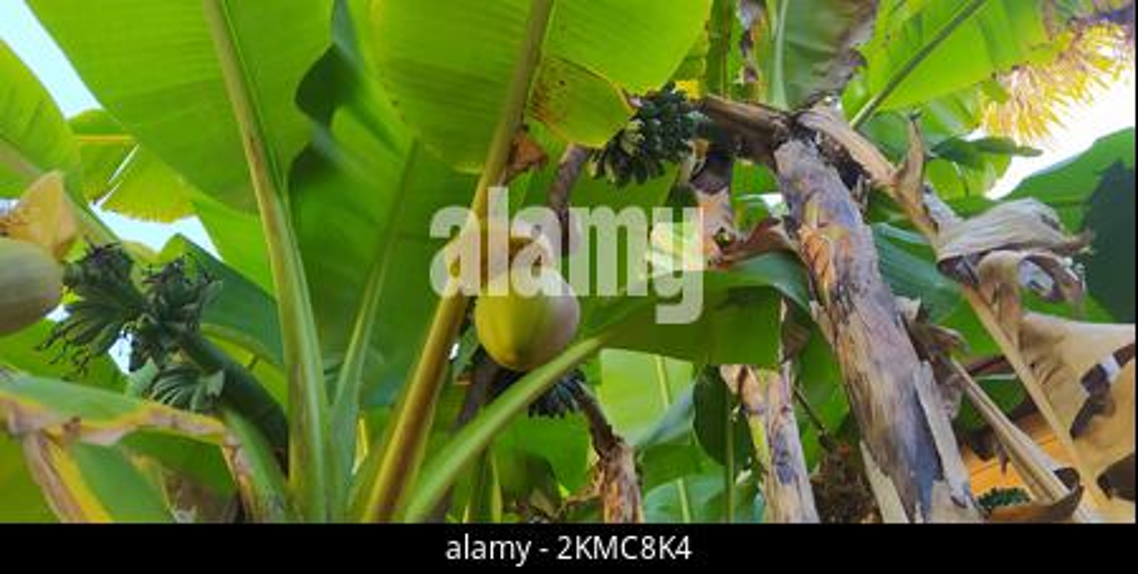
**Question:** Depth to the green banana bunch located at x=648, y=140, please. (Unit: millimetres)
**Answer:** About 2442 millimetres

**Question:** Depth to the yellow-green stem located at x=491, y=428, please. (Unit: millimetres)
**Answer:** About 2307 millimetres

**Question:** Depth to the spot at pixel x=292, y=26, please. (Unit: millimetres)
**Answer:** About 2504 millimetres

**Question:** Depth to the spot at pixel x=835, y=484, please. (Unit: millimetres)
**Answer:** About 2689 millimetres

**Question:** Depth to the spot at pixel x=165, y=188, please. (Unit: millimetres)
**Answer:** About 3189 millimetres

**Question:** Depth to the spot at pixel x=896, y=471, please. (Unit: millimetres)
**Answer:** About 1980 millimetres

